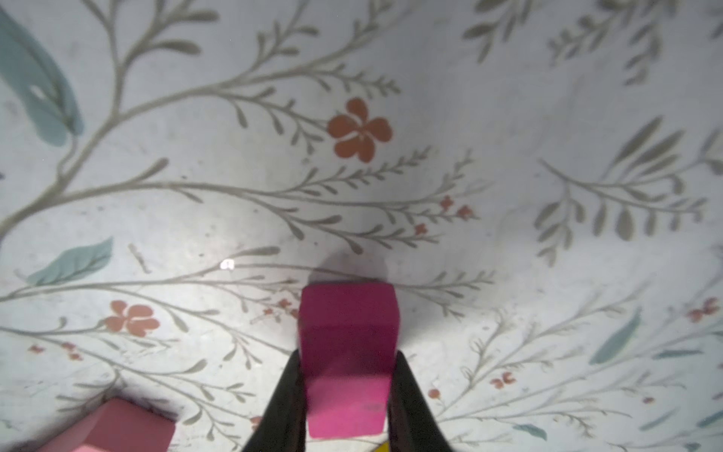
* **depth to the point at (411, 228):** 7.7 centimeters.
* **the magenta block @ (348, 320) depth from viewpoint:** 7.4 centimeters.
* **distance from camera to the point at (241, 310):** 8.5 centimeters.
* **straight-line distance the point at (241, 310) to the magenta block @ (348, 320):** 3.8 centimeters.
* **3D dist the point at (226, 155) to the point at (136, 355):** 7.9 centimeters.
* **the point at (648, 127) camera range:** 7.0 centimeters.
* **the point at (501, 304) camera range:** 9.6 centimeters.
